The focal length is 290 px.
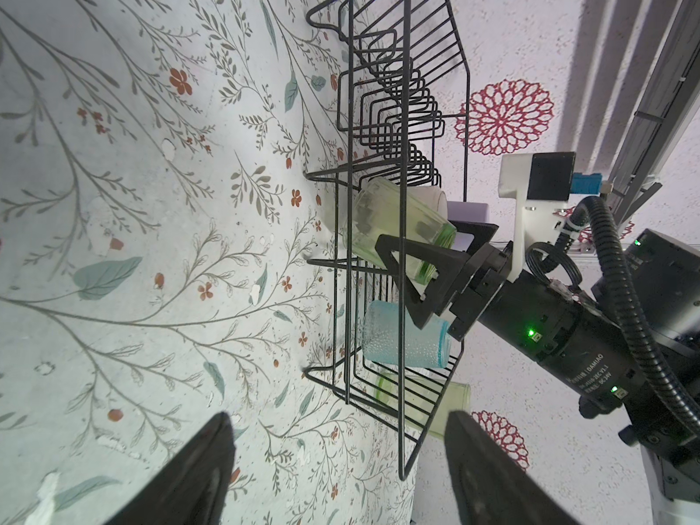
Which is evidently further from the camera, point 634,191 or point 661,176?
point 661,176

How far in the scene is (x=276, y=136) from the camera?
0.26 m

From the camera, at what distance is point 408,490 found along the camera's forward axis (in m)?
0.69

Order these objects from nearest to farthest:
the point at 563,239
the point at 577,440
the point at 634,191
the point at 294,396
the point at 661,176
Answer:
the point at 563,239, the point at 294,396, the point at 634,191, the point at 661,176, the point at 577,440

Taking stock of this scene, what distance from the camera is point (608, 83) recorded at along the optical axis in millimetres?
482

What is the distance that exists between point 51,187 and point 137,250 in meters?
0.04

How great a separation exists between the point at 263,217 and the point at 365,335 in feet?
0.66

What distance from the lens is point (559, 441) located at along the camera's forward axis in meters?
0.72

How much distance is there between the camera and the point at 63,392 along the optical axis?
13.9 centimetres

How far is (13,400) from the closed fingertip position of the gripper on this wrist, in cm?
14.7

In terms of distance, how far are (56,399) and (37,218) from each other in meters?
0.08

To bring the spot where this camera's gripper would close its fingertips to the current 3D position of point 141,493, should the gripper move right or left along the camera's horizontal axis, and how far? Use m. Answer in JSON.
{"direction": "left", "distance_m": 0.046}

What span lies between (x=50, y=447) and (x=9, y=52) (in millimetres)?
166

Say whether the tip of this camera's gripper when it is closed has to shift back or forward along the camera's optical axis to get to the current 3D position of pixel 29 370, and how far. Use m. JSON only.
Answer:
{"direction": "forward", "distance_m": 0.034}

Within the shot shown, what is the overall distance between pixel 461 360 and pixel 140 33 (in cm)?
93.6

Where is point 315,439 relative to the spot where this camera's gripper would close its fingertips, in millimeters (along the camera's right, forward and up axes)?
(-37, 241, -138)

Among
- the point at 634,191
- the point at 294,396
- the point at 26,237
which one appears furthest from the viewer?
the point at 634,191

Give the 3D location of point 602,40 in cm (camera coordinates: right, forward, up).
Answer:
(37.0, 43.6, 30.4)

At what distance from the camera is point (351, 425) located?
41.2cm

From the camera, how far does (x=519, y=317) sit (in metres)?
0.23

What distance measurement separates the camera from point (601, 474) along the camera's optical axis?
0.67m

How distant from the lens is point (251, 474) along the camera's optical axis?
9.86 inches

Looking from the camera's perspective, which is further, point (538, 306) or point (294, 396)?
point (294, 396)

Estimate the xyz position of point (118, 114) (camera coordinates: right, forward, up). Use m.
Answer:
(-0.124, 0.155, 0.074)

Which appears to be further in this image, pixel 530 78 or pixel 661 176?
pixel 661 176

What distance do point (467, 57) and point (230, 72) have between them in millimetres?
444

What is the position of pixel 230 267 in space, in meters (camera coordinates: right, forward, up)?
(-0.092, 0.223, -0.004)
